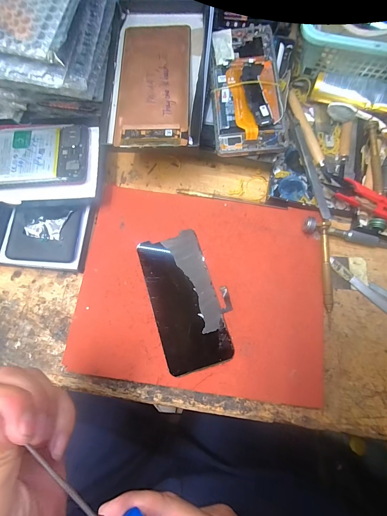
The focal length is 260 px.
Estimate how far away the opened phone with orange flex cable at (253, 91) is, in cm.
29.2
